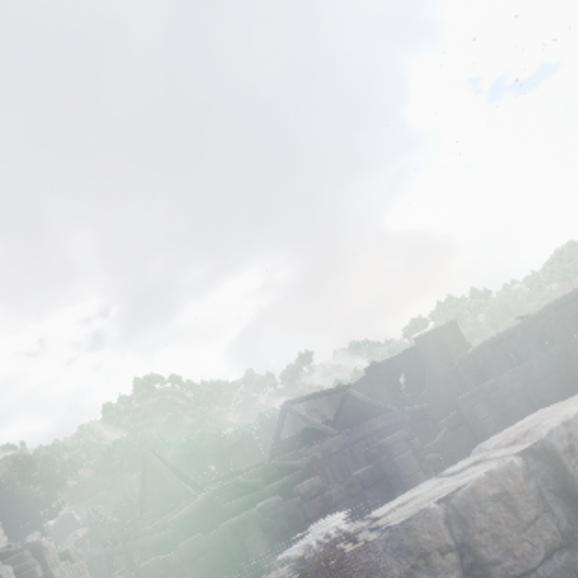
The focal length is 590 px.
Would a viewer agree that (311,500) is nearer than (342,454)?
Yes

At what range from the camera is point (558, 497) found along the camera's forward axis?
2487 mm

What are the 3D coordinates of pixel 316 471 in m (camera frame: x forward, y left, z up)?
(31.23, -1.56, -9.86)

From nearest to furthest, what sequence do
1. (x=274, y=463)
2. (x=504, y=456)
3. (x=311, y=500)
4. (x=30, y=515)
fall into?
(x=504, y=456) → (x=311, y=500) → (x=274, y=463) → (x=30, y=515)

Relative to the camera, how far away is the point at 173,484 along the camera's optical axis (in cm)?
2940

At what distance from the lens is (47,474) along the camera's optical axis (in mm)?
69413

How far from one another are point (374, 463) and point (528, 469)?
48.5ft

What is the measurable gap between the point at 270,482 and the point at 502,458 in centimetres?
2869

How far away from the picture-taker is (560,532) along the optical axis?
2.43 metres

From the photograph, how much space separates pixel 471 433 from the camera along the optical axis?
22.4m

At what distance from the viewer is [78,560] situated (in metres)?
19.0

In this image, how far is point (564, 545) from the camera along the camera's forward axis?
95.1 inches

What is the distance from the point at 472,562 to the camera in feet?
7.69

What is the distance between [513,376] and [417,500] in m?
22.6

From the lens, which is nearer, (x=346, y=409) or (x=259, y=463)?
(x=259, y=463)

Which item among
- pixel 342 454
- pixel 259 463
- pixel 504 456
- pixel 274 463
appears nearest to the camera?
pixel 504 456

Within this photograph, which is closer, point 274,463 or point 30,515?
point 274,463

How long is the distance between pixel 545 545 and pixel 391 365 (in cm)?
4729

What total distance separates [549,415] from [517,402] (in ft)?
72.4

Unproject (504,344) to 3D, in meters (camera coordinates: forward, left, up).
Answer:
(30.96, -11.52, -3.10)

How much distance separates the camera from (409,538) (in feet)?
7.70

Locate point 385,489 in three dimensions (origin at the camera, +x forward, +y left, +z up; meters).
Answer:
(16.29, -2.75, -5.70)

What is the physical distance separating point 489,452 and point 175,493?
28980 mm
